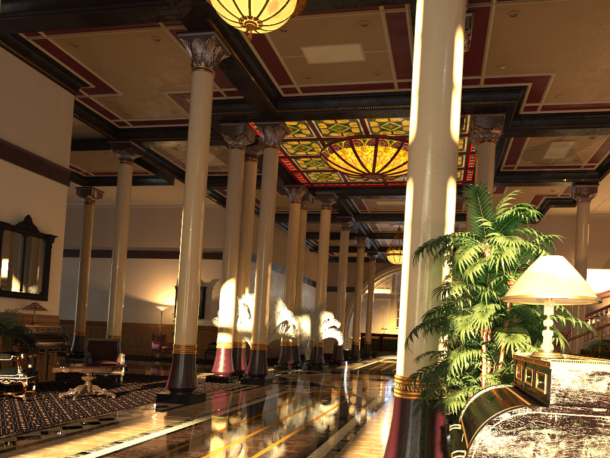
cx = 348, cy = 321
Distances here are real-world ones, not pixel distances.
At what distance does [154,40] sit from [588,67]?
7.76 meters

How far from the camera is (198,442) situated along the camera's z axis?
5.42 meters

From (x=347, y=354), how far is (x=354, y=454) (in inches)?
988

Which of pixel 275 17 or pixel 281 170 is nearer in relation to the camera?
pixel 275 17

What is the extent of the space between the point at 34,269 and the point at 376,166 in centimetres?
829

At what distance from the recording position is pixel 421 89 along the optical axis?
11.7 feet

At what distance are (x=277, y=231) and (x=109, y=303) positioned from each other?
11.7 meters

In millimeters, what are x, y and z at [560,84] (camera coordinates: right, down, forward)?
(4100, -4572, 10027)

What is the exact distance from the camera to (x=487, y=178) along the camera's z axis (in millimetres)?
10766

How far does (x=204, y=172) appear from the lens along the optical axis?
8363 millimetres

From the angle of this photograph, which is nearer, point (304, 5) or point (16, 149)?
point (304, 5)

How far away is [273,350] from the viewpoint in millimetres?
24087

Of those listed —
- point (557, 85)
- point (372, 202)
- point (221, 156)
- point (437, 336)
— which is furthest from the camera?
point (372, 202)

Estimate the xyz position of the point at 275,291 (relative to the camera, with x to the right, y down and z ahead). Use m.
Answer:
(-3.28, -1.39, 24.03)

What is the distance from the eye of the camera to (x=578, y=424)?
1615mm

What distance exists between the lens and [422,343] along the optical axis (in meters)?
3.46

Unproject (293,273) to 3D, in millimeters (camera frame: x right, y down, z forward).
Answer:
(-1674, -1528, 16517)

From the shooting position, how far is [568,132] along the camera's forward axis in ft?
37.7

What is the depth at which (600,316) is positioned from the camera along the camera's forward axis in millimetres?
15168

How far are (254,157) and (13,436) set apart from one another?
9105mm

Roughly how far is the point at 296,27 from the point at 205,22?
1.47m

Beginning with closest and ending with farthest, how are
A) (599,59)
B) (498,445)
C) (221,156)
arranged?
1. (498,445)
2. (599,59)
3. (221,156)

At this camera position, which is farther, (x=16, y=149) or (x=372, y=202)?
(x=372, y=202)
